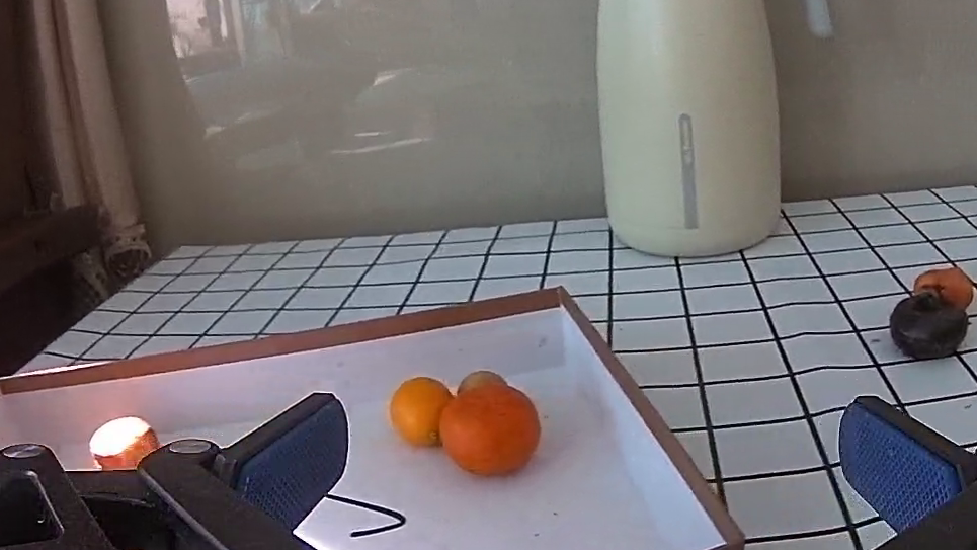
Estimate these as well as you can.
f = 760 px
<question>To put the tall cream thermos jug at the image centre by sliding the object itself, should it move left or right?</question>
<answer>Left.</answer>
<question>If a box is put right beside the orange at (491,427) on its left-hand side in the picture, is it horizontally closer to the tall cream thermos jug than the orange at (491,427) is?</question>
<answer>No.</answer>
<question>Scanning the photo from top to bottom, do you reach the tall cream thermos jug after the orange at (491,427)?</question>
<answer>No.</answer>
